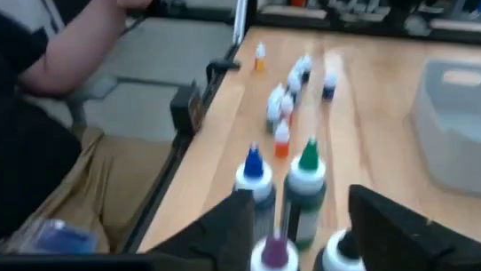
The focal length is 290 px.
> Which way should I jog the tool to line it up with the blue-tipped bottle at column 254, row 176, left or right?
The answer is left.
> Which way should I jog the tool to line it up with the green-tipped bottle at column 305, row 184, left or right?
The answer is right.
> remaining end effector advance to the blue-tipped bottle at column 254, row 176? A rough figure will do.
About 9cm.
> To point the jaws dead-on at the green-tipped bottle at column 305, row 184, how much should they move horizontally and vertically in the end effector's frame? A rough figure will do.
It's 1cm to the right and 5cm down in the gripper's frame.
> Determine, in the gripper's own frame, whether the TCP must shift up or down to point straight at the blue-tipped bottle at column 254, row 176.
In the end effector's frame, the vertical direction toward the blue-tipped bottle at column 254, row 176 is down.
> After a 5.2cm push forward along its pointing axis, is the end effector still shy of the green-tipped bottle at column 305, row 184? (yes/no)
Yes
